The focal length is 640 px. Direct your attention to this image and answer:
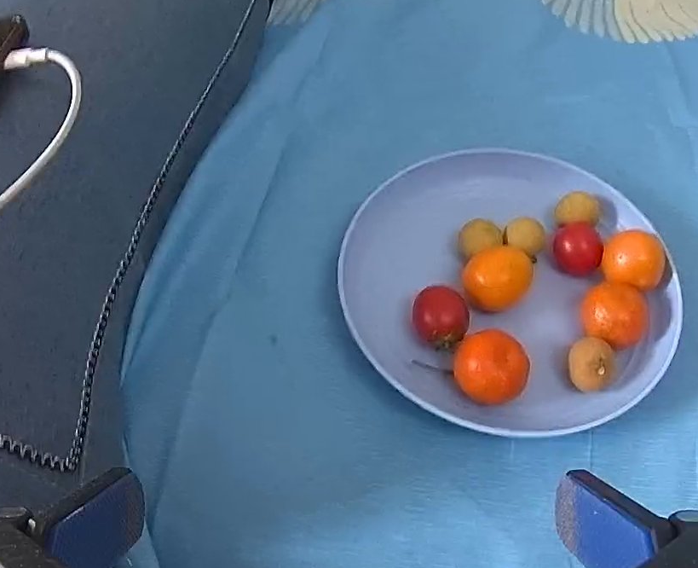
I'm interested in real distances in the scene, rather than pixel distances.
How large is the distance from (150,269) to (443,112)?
243mm

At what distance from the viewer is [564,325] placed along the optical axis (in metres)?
0.347

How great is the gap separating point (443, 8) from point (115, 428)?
0.440 meters

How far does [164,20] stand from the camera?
15.37 inches

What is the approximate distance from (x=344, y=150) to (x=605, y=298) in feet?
0.705

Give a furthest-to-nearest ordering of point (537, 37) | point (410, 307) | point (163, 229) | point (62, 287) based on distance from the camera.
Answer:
1. point (537, 37)
2. point (163, 229)
3. point (410, 307)
4. point (62, 287)

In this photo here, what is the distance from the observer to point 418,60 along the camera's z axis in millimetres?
498

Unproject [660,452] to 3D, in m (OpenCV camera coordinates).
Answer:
(0.167, 0.088, 0.302)

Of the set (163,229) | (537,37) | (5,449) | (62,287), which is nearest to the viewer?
(5,449)

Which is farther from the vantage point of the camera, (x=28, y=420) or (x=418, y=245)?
(x=418, y=245)

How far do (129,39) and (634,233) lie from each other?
326mm

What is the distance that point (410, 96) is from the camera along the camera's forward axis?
476mm

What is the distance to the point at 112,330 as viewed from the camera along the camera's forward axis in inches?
13.43

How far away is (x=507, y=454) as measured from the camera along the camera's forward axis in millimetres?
310

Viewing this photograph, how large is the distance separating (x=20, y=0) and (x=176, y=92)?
0.128m

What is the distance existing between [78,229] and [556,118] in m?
0.347

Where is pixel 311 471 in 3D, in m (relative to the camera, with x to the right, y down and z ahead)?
(-0.019, 0.095, 0.315)

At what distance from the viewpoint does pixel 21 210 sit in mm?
266

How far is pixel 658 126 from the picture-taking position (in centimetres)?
44.9

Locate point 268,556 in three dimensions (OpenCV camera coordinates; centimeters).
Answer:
(-4.0, 13.3, 29.0)

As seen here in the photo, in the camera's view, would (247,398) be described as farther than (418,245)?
No

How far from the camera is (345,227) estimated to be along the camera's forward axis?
16.03 inches

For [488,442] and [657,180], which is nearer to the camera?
[488,442]
